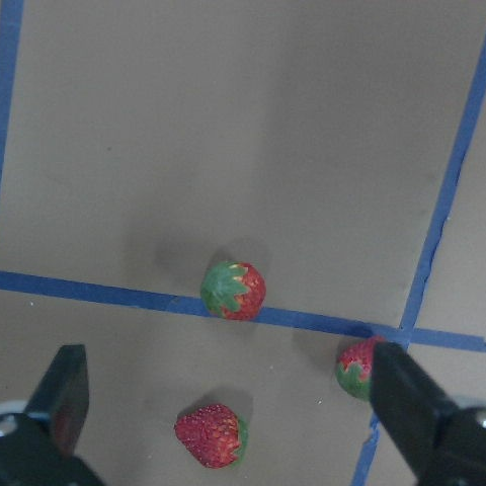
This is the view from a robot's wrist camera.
Q: For the gripper to line up with the strawberry at <211, 432>, what vertical move in the gripper's own frame is needed (centimetres)? Round it. Answer in a sentence.
A: I'd say 8 centimeters down.
Q: What distance along the pointing axis separates the jaws from the strawberry at <211, 432> (centimetres)? Round it. Tell me briefly.
A: 7 centimeters or so.
